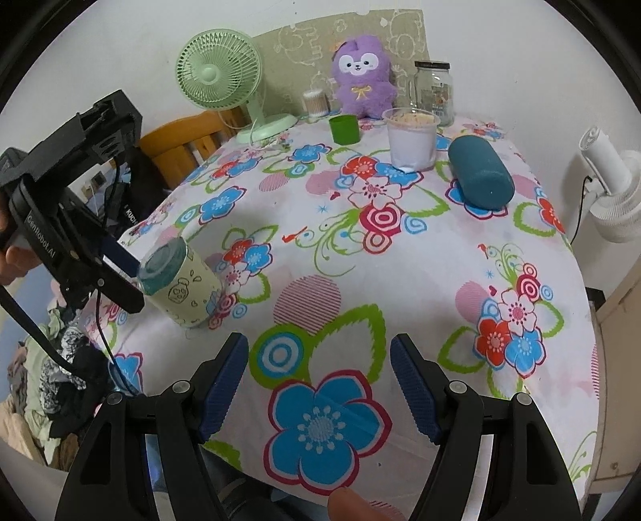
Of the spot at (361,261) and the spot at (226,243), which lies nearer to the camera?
The spot at (361,261)
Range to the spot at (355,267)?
About 0.221 metres
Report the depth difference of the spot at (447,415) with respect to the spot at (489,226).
About -0.148 metres
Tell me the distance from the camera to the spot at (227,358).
About 0.093 metres
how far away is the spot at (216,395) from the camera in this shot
About 0.076 metres
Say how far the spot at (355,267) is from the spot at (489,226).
About 0.155 metres
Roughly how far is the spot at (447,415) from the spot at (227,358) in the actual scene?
About 0.086 metres
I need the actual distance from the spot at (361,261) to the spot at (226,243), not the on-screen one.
About 0.171 metres
